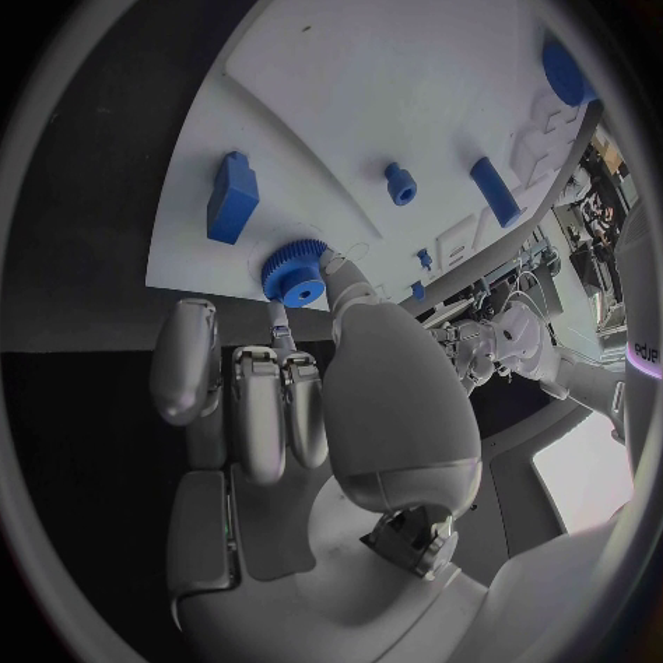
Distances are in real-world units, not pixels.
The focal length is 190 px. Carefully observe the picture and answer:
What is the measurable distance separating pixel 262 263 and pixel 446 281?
44.3 centimetres

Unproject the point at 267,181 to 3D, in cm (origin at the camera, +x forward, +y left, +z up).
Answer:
(7.6, 3.0, 5.7)

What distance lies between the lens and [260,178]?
7.3 cm

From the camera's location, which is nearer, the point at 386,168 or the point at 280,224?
the point at 386,168

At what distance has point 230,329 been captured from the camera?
0.201 m

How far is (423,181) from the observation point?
0.298 feet

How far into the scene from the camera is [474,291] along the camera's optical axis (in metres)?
1.321

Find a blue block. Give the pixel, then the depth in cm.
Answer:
[230, 197], 5.0 cm

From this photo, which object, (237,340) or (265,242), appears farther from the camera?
(237,340)

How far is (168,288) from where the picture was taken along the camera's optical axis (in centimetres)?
10.6

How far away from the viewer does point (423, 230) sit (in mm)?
160

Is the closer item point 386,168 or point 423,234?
point 386,168

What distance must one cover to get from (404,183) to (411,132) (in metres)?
0.020

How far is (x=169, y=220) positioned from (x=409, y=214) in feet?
0.482

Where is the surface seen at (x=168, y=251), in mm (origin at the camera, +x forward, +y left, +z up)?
(78, 91, 36)

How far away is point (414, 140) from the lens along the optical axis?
6.6 centimetres

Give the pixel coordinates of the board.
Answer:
(360, 94)

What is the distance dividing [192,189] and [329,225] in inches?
3.33

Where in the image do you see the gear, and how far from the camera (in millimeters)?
(293,270), 131 millimeters

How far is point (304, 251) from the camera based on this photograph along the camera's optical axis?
120 millimetres
